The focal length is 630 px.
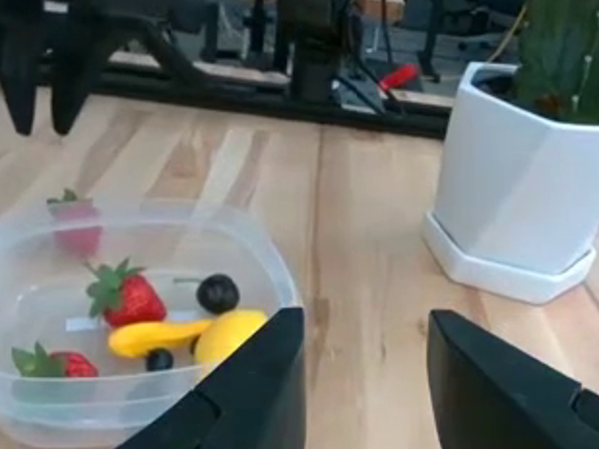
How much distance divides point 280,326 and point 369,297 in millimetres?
345

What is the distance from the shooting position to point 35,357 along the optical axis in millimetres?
294

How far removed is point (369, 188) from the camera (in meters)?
0.592

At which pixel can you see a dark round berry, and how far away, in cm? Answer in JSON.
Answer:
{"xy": [218, 293], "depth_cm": 37.9}

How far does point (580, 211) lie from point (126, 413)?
12.26 inches

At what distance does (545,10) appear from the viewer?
1.324 ft

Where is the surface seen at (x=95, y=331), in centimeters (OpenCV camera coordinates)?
(-11.6, 6.2, 36.5)

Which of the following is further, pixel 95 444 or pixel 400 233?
pixel 400 233

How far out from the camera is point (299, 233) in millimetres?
504

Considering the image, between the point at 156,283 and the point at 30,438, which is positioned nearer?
the point at 30,438

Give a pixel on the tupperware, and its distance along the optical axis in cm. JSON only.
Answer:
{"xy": [55, 401], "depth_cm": 26.2}

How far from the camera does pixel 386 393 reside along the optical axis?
13.89 inches

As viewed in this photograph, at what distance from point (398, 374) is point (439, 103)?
0.507 m

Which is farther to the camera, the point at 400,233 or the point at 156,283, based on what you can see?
the point at 400,233

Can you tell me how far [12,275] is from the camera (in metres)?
0.379

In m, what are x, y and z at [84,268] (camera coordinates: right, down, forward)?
(-0.139, 0.028, 0.413)

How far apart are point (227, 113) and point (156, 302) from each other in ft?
1.295

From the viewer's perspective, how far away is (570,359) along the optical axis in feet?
1.313

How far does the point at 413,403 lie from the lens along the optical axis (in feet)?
1.145
